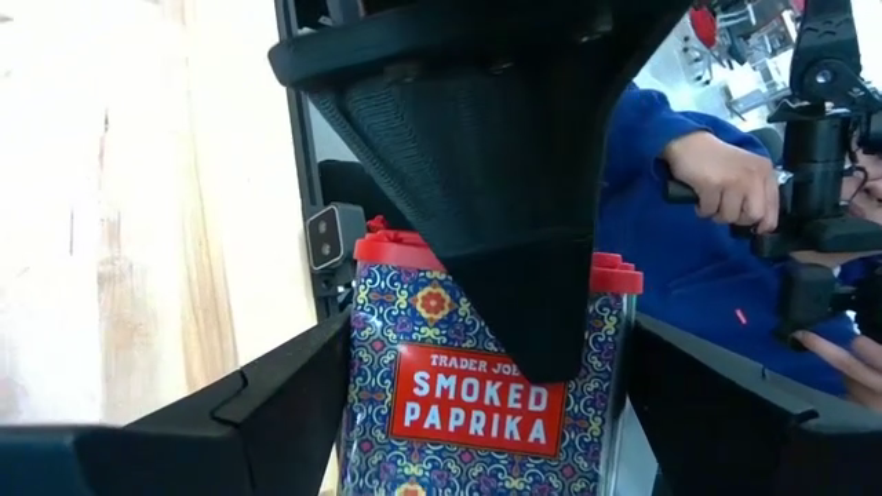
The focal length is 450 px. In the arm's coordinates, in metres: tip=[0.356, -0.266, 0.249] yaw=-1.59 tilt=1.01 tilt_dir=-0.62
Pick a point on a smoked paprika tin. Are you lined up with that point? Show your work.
Smoked paprika tin: at (458, 429)
Spot straight below the gripper: (193, 405)
Error right in the picture ≈ -0.009 m (measured in the arm's xy plane; from this camera angle, the point appears right of the landing spot)
Error up in the picture ≈ -0.022 m
Picture right, in the arm's axes = (cos(yaw), sin(yaw)) = (cos(-1.59), sin(-1.59)) = (-0.019, -1.000)
Picture up, in the arm's axes = (-sin(yaw), cos(yaw)) = (1.000, -0.019)
Move = error right * picture right + error up * picture up = -0.009 * (-0.019, -1.000) + (-0.022) * (1.000, -0.019) = (-0.022, 0.009) m
Goal = tip + move = (0.356, -0.266) + (-0.022, 0.009) = (0.334, -0.257) m
Distance to move = sqrt((-0.022)^2 + 0.009^2) = 0.024 m
Lined up (within 0.02 m)? 0.024 >= 0.02, so no
